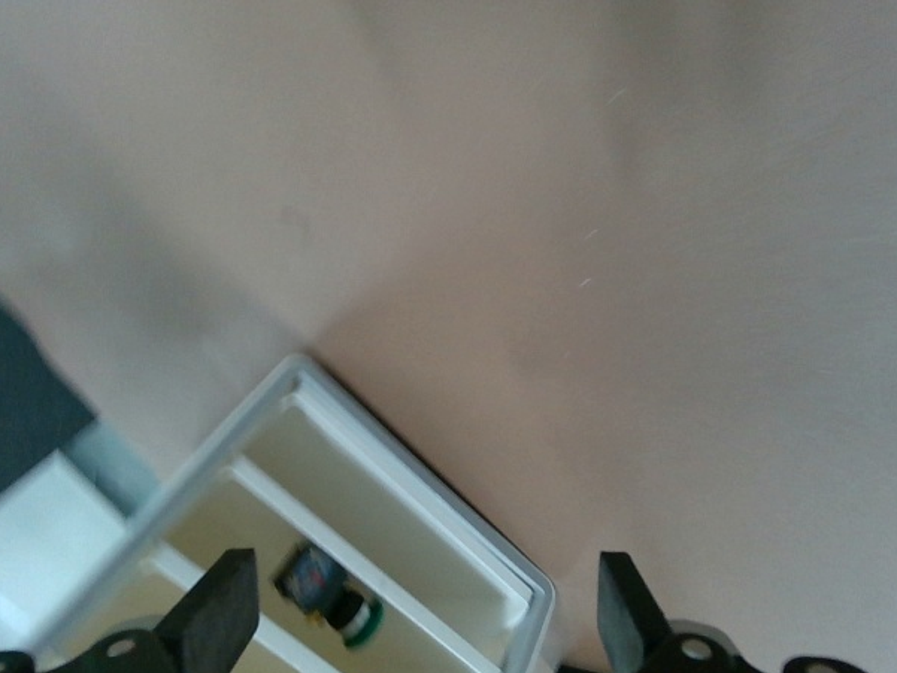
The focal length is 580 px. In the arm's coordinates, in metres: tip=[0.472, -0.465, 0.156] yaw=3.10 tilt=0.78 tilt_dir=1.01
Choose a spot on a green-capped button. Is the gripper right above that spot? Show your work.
Green-capped button: pixel (327, 591)
Where the gripper would land: (592, 285)
Offset right in the image ≈ -0.128 m
Offset up in the image ≈ -0.231 m
Image right, in the arm's axes = (cos(yaw), sin(yaw)) = (cos(3.10), sin(3.10)) = (-0.999, 0.042)
Image up, in the arm's axes = (-sin(yaw), cos(yaw)) = (-0.042, -0.999)
Move = offset right * image right + offset up * image up = -0.128 * (-0.999, 0.042) + (-0.231) * (-0.042, -0.999) = (0.138, 0.225) m
Target = tip + move = (0.472, -0.465) + (0.138, 0.225) = (0.610, -0.240) m
Length of the move = sqrt(0.138^2 + 0.225^2) = 0.264 m
Lined up (within 0.02 m)? 0.264 >= 0.02, so no
